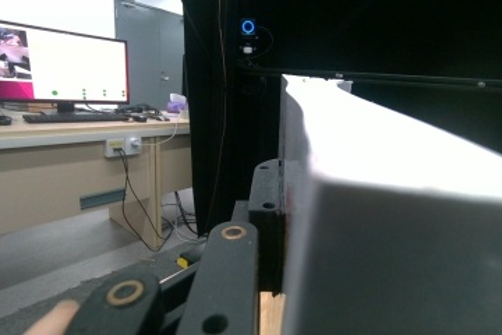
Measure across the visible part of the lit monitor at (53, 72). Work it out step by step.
Actual size ≈ 35.7 cm
Edges: (52, 102), (56, 30)
Apparent size = √((56 − 52)² + (102 − 30)²) = 72 px
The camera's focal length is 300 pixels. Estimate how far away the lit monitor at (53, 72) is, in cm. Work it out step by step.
Distance = focal length × actual size ÷ apparent size = 300 × 35.7 ÷ 72 = 148.8 cm
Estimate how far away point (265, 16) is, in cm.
148.8
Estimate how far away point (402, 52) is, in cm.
107.0
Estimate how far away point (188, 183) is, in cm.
186.6
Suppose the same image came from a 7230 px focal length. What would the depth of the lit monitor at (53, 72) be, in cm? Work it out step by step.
Distance = focal length × actual size ÷ apparent size = 7230 × 35.7 ÷ 72 = 3584.9 cm
